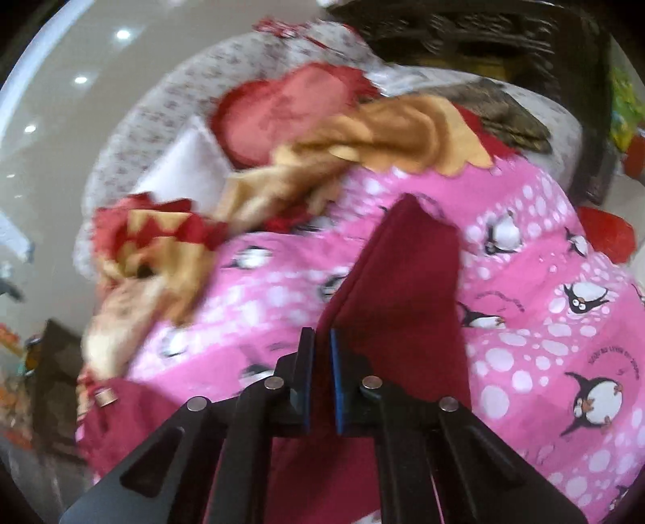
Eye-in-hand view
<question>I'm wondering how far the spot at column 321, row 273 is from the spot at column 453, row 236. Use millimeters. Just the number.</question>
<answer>130</answer>
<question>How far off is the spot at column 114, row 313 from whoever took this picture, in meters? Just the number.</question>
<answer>0.244</answer>
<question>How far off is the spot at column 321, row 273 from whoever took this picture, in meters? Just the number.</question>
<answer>0.224</answer>
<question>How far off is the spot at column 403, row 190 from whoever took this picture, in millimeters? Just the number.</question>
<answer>228</answer>
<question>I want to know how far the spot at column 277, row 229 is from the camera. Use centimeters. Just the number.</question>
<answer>28.6</answer>
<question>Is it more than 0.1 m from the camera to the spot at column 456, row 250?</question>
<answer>Yes</answer>
